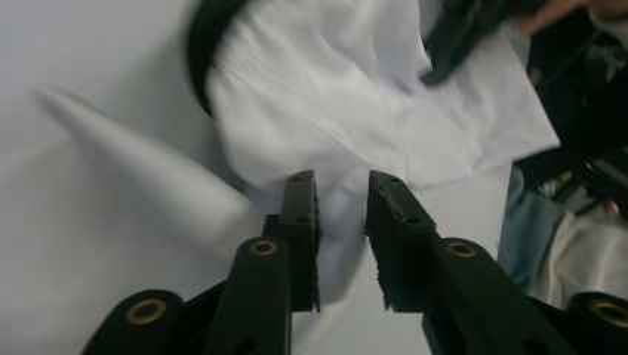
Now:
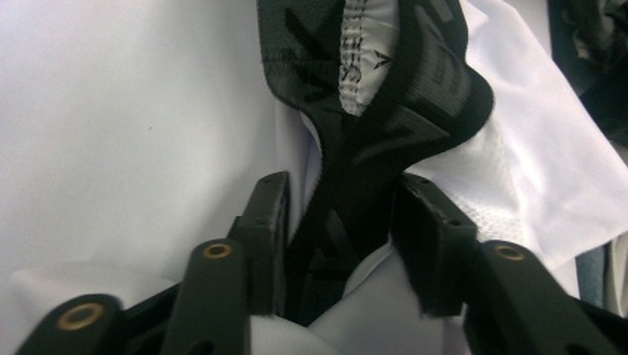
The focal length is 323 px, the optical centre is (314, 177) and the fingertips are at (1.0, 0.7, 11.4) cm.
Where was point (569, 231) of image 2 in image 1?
[504, 147]
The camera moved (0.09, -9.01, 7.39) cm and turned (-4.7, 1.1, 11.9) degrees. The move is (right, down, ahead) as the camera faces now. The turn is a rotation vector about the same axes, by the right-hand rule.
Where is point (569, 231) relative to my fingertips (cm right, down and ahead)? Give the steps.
Match in image 1: (504, 147)
Lens distortion: small
Without the rotation = (504, 147) rotated by (4.7, -1.1, -11.9) degrees = (486, 82)
Shift in y = 82 - 231 = -149 px
Pixels from centre = 82 - 177 = -95 px
Depth = (focal length * move down - pixels from centre * move ahead) / shift = (323 * (-9.01) - (-95) * 7.39) / (-149) = (-2910.23 - (-702.05)) / (-149) = -2208.18 / (-149) = 14.8 cm
Right of the camera ~ 11.9 cm
Down from the camera ~ 2.5 cm
Offset = (right, down, depth) - fingertips = (11.9, 2.5, 14.8) - (1.0, 0.7, 11.4) = (10.9, 1.8, 3.4) cm
Would the fingertips close on that exact spot? no
